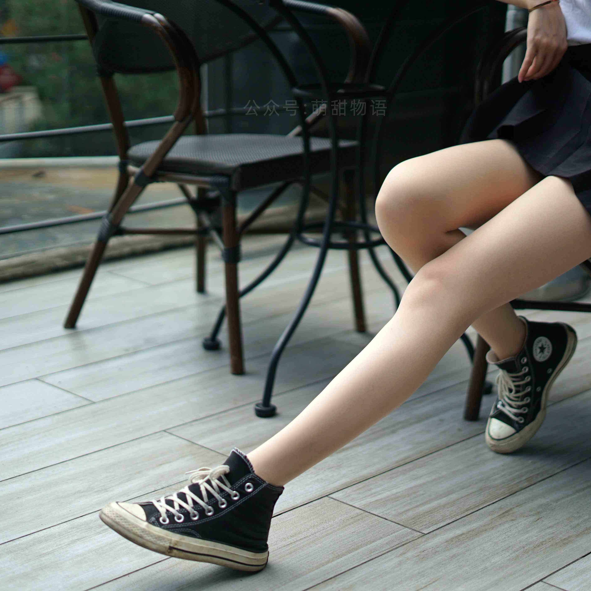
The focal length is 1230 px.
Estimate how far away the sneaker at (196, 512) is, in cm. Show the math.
Edge pixels: (99, 512), (273, 511)
Physical span across the view ~ 24.3 cm
Span in the image = sqrt((273 - 99)**2 + (512 - 511)**2) = 174 px
Depth = focal length * physical span / span in the image = 1230 * 24.3 / 174 = 171.8 cm
